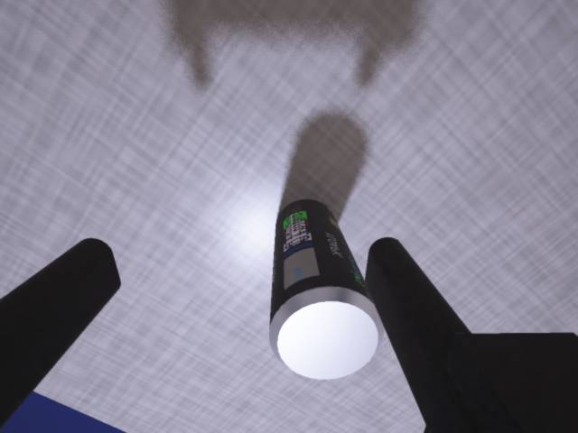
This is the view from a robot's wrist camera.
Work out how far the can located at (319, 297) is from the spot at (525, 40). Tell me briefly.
About 23.9 centimetres apart.
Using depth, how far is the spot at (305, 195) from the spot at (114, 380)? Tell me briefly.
Best guess: 29.6 centimetres.
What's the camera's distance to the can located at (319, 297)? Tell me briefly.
Somewhere near 12.0 centimetres.
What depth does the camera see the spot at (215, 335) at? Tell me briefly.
About 29.4 centimetres from the camera.
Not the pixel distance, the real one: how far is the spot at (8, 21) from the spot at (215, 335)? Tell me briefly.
approx 29.8 centimetres
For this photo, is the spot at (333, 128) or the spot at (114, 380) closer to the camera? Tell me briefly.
The spot at (333, 128), by the look of it.
